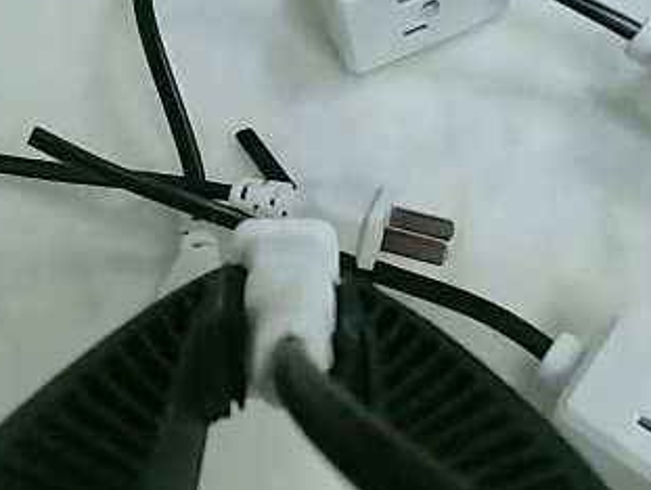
| lens-to-surface at x=373, y=130 distance | 24.7 cm |
| lens-to-surface at x=183, y=333 distance | 12.0 cm |
| lens-to-surface at x=97, y=421 distance | 10.1 cm |
| lens-to-surface at x=476, y=1 distance | 24.6 cm |
| lens-to-surface at x=472, y=398 distance | 10.7 cm |
